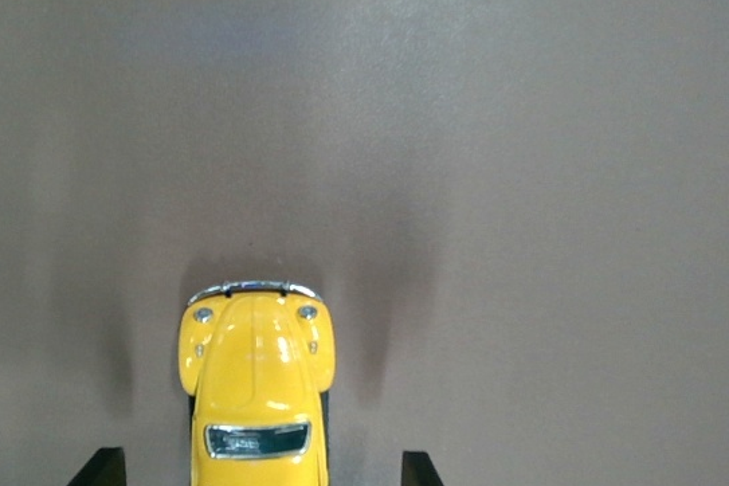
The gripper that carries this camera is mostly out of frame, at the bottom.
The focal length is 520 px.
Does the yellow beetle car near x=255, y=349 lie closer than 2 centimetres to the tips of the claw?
No.
